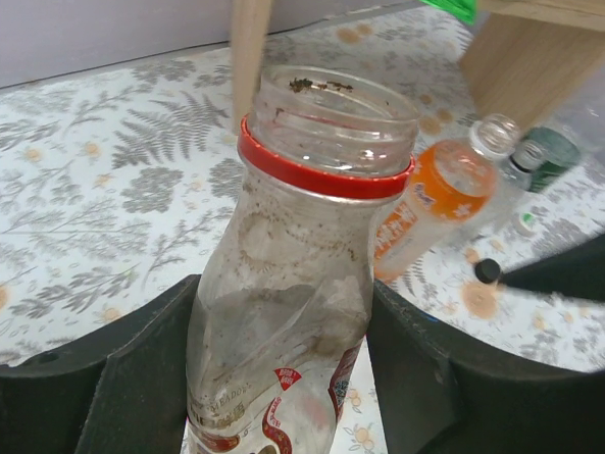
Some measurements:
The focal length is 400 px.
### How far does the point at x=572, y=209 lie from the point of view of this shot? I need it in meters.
~0.587 meters.

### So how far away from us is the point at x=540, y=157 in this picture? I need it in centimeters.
~38.0 centimeters.

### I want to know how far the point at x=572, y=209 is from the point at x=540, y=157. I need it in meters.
~0.270 meters.

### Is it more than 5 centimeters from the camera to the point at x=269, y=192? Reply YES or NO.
YES.

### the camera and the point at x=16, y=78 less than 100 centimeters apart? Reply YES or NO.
YES.

